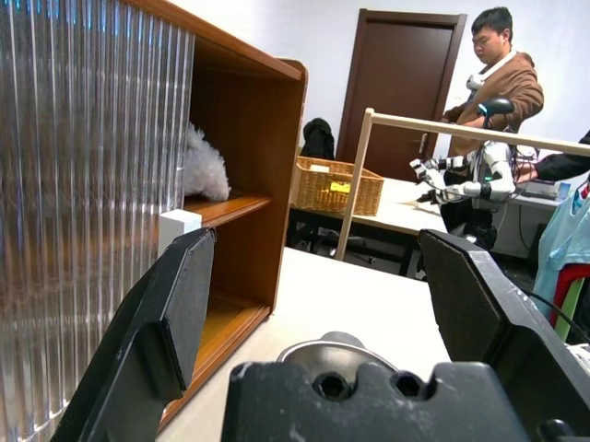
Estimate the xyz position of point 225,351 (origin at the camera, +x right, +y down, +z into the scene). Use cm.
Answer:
(-8.0, 14.6, 41.5)

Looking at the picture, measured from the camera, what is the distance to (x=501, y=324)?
0.235 ft

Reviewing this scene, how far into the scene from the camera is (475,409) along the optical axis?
0.186ft

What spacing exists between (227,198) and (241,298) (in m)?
0.170

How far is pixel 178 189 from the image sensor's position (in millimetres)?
267

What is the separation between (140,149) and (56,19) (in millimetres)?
81

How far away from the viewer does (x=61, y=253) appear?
0.194 metres

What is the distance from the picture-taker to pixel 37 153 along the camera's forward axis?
17.0 centimetres

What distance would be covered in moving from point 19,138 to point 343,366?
1.131ft

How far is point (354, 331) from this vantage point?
53.6cm

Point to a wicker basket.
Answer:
[336, 185]

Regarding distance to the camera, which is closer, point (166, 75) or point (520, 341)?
point (520, 341)

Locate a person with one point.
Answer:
(498, 83)

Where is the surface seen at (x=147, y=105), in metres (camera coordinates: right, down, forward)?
(-0.092, -0.074, 0.225)

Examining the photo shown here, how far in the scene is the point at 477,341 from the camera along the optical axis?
3.10 inches

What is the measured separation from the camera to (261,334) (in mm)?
496

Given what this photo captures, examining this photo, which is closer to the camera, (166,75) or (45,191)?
(45,191)

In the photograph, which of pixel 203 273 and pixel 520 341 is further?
pixel 203 273

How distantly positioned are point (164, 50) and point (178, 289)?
0.663 feet
